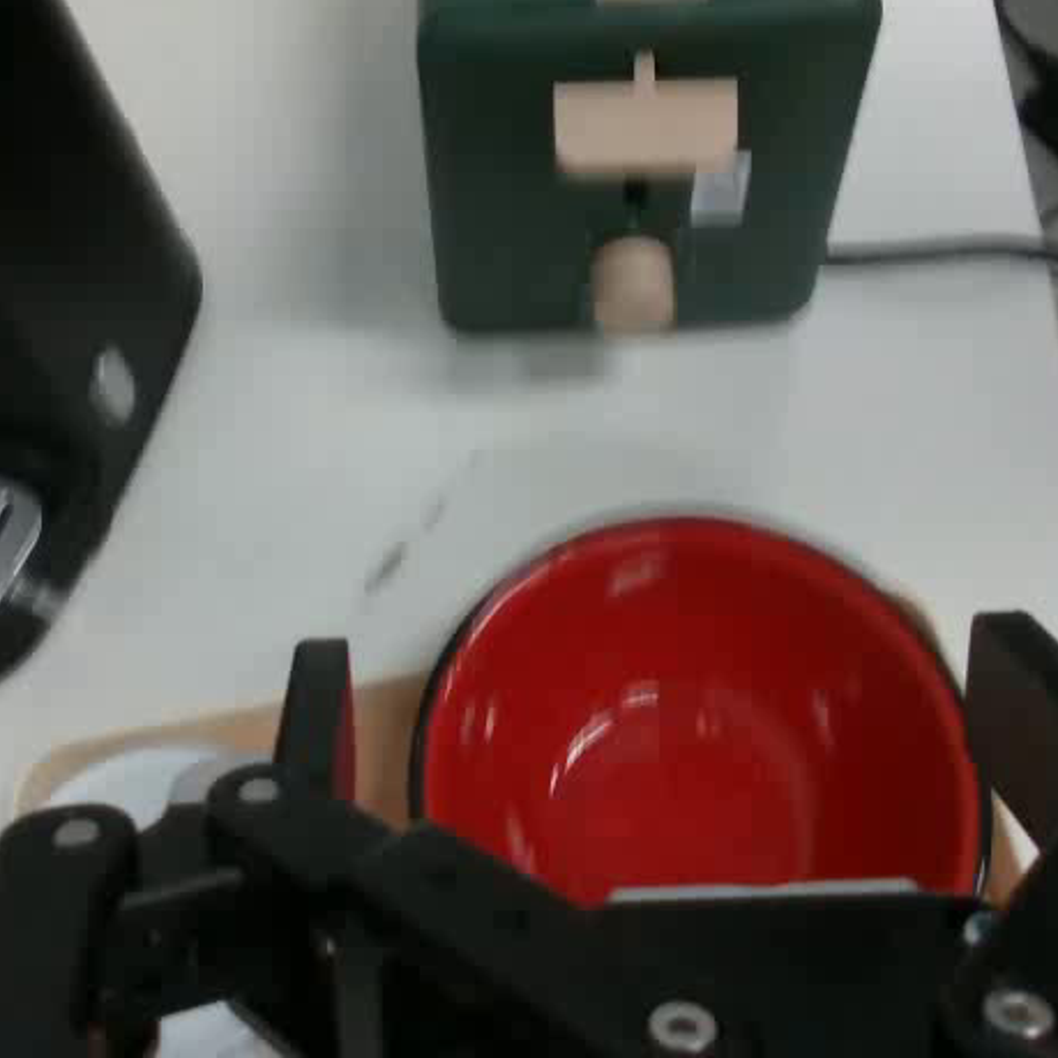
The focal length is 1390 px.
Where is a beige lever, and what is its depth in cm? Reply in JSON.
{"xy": [616, 130], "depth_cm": 36.8}
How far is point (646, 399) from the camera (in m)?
0.496
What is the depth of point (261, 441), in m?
0.505
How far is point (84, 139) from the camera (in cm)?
42.0
